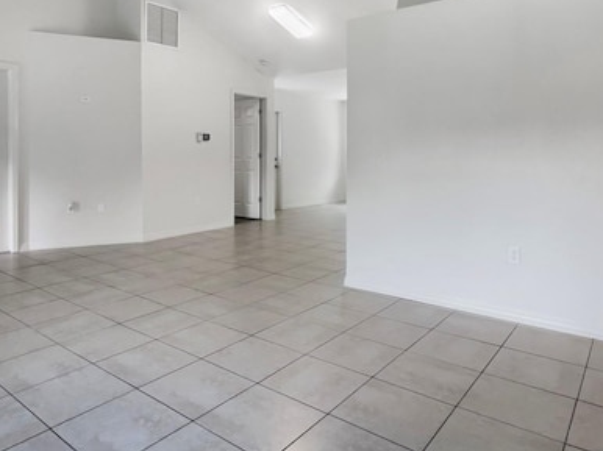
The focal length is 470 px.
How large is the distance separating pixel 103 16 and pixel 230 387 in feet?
18.3

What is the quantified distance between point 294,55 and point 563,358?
18.3ft

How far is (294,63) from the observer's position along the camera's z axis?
734 cm

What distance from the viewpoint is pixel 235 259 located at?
5.21 metres

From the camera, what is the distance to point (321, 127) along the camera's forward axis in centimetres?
1103

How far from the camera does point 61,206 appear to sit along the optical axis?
5.57m

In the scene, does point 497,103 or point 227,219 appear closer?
point 497,103

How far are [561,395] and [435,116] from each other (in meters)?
2.16

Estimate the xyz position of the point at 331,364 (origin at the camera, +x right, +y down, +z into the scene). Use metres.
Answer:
(0.16, 0.77, 2.58)

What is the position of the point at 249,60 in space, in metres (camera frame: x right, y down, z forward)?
(-0.83, -2.54, 7.46)

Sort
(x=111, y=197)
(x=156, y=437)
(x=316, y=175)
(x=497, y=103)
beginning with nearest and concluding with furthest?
1. (x=156, y=437)
2. (x=497, y=103)
3. (x=111, y=197)
4. (x=316, y=175)

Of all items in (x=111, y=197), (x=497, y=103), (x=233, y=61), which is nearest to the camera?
(x=497, y=103)

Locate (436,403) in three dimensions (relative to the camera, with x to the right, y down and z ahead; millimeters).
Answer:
(621, 828, 2183)

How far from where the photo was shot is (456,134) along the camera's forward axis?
11.8 ft

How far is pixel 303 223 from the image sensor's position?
8.05m

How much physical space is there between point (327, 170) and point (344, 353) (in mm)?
8909

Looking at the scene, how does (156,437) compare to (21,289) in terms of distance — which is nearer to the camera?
(156,437)

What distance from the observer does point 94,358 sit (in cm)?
257

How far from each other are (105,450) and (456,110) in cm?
315

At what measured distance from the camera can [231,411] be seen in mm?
2052

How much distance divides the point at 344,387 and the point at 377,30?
2.86 m

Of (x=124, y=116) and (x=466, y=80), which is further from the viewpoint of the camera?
(x=124, y=116)

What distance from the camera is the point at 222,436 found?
186 cm
